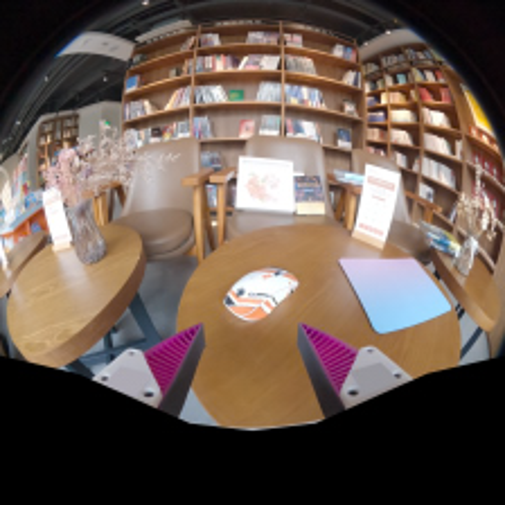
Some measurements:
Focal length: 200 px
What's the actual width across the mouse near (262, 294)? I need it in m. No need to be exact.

approximately 0.06 m

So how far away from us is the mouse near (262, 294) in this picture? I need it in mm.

approximately 273 mm

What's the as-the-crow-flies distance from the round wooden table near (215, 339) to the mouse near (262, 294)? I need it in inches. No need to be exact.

approximately 4 in

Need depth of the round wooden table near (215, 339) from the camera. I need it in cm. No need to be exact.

approximately 24 cm

